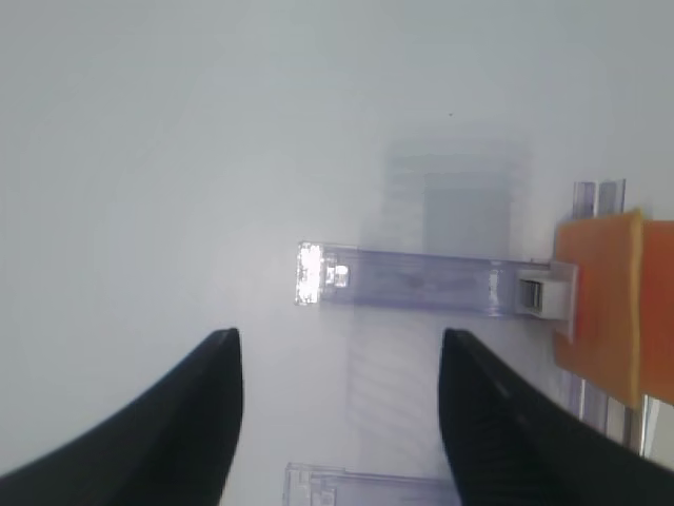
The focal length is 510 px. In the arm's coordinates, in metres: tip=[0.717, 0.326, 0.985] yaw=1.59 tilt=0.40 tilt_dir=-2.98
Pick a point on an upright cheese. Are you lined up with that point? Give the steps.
Upright cheese: at (611, 306)
Spot straight below the gripper: (356, 283)
Offset right in the picture: about 0.116 m
Offset up in the picture: about -0.004 m
Picture right, in the arm's axes = (cos(yaw), sin(yaw)) = (cos(1.59), sin(1.59)) = (-0.019, 1.000)
Picture up, in the arm's axes = (-sin(yaw), cos(yaw)) = (-1.000, -0.019)
Move = offset right * picture right + offset up * picture up = 0.116 * (-0.019, 1.000) + (-0.004) * (-1.000, -0.019) = (0.002, 0.116) m
New position = tip + move = (0.717, 0.326) + (0.002, 0.116) = (0.719, 0.442) m
Distance to move = sqrt(0.002^2 + 0.116^2) = 0.116 m
Lined up (within 0.02 m)? 0.116 >= 0.02, so no
